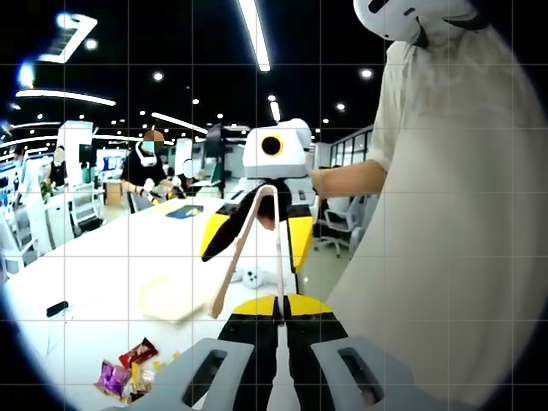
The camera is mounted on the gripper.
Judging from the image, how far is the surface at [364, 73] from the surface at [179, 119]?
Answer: 5.07 metres.
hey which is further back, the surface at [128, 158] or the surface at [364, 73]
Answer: The surface at [364, 73].
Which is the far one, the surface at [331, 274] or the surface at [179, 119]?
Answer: The surface at [179, 119].
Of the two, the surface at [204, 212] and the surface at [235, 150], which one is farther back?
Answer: The surface at [235, 150].
